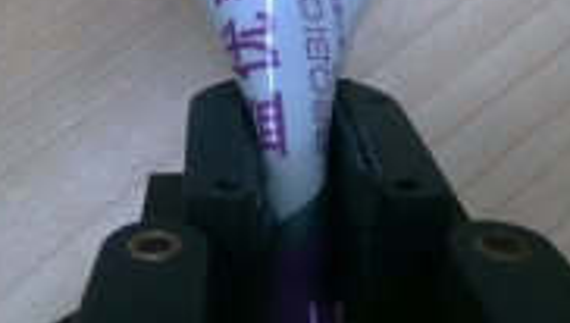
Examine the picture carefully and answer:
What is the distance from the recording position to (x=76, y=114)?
0.138m

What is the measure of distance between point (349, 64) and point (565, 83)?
0.143ft

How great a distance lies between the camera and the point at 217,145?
0.086 metres

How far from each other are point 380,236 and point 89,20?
89 millimetres

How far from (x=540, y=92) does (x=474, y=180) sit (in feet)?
0.074

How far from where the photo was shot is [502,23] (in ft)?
0.469

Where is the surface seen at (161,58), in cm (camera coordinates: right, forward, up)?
(-2.6, 14.0, 2.2)

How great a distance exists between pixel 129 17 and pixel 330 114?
0.068 m

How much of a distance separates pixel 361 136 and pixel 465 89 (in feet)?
0.200

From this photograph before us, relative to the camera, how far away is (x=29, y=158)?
137 millimetres

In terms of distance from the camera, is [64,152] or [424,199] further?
[64,152]

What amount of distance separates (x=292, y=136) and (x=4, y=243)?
79 millimetres

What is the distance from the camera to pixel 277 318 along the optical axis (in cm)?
8.5

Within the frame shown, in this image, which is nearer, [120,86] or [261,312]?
[261,312]

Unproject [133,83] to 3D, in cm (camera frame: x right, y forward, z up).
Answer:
(-3.2, 13.9, 1.6)

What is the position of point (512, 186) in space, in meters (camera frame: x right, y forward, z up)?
(0.044, 0.140, -0.005)

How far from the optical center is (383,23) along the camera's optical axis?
14.2cm

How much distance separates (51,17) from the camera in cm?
14.0

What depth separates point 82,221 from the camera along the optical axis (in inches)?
5.39

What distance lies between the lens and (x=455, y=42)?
142 millimetres

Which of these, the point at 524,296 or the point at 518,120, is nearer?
the point at 524,296
